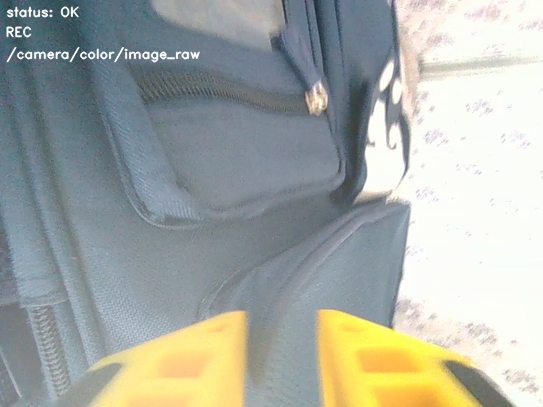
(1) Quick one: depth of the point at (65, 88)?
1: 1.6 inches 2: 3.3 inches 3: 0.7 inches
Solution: 2
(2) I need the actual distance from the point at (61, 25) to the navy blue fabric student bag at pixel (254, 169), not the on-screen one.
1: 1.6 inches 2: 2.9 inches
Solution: 2
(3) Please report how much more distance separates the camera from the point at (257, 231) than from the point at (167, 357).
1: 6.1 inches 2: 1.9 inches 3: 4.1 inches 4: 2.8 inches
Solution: 4
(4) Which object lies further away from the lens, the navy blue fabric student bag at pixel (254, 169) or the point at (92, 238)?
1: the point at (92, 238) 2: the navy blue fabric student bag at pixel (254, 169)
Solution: 2
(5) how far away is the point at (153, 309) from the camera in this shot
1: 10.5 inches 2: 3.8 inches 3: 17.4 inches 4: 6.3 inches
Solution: 2
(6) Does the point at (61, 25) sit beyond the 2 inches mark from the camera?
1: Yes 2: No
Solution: 1
